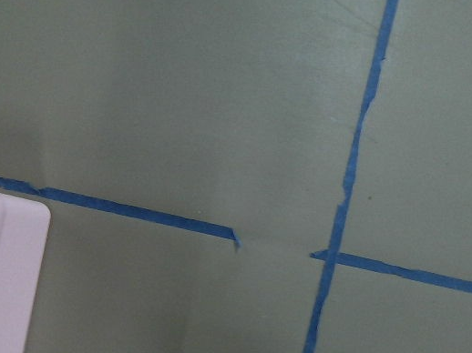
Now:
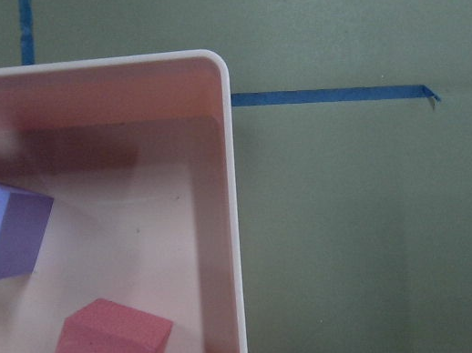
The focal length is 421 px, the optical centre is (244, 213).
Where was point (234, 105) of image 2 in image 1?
[65, 201]
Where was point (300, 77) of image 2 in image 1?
[129, 193]
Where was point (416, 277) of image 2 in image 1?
out of view
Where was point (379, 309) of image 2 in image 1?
out of view
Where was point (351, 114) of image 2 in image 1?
[164, 236]
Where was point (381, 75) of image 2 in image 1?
[198, 211]
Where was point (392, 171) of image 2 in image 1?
[185, 294]
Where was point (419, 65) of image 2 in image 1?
[233, 210]
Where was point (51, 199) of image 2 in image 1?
out of view
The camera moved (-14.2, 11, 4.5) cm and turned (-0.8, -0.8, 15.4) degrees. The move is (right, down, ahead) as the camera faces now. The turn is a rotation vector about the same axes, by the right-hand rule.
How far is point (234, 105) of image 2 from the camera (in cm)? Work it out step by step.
Match in image 1: (65, 201)
Lens distortion: small
Without the rotation = (65, 201) rotated by (0.8, 0.8, -15.4) degrees = (74, 242)
Parallax in x = 74 - 234 = -160 px
Pixels from centre = 74 - 244 = -170 px
Depth = (focal length * move right - pixels from centre * move ahead) / parallax = (421 * (-14.2) - (-170) * 4.5) / (-160) = (-5978.2 - (-765)) / (-160) = -5213.2 / (-160) = 32.6 cm
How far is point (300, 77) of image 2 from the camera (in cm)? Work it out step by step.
Match in image 1: (129, 193)
Lens distortion: small
Without the rotation = (129, 193) rotated by (0.8, 0.8, -15.4) degrees = (133, 218)
Parallax in x = 133 - 300 = -167 px
Pixels from centre = 133 - 244 = -111 px
Depth = (focal length * move right - pixels from centre * move ahead) / parallax = (421 * (-14.2) - (-111) * 4.5) / (-167) = (-5978.2 - (-499.5)) / (-167) = -5478.7 / (-167) = 32.8 cm
